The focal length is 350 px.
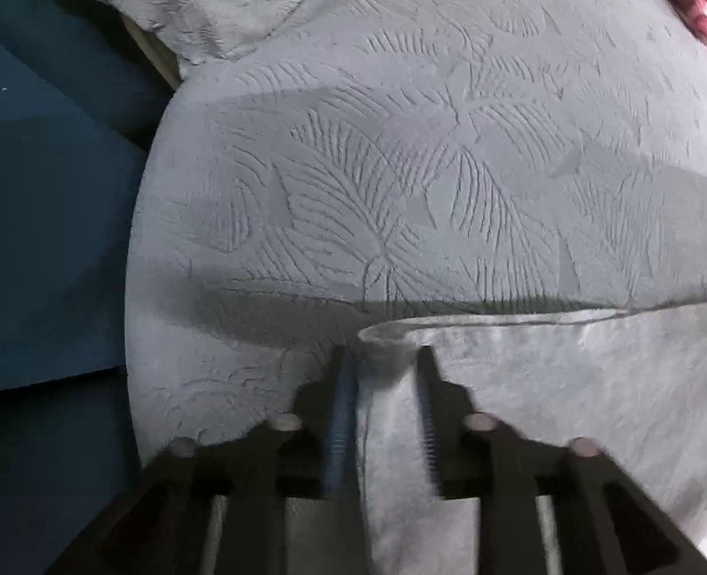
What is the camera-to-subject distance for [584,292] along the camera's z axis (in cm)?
14.6

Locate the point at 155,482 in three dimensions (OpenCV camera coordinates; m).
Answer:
(-0.046, 0.044, 0.061)

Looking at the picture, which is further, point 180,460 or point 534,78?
point 534,78

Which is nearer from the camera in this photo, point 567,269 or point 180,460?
point 180,460

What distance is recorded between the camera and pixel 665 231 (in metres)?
0.14

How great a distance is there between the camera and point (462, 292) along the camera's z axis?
0.15 m

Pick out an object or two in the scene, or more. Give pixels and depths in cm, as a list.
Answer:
- bed (448, 147): 15.0 cm
- grey garment (561, 380): 13.9 cm

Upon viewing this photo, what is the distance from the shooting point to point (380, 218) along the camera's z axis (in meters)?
0.15

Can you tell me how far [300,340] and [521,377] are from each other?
0.10m

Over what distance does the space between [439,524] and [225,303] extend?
144 millimetres

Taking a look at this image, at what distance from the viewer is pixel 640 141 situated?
0.475 ft

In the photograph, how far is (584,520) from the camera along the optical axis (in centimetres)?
4.6

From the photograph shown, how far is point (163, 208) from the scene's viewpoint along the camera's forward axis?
0.16 m

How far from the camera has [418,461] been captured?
136mm

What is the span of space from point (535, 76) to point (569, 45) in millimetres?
46

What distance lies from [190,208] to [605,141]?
22.8 cm

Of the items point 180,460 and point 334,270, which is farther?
point 334,270

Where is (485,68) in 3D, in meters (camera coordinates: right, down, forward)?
(0.068, -0.116, 0.149)
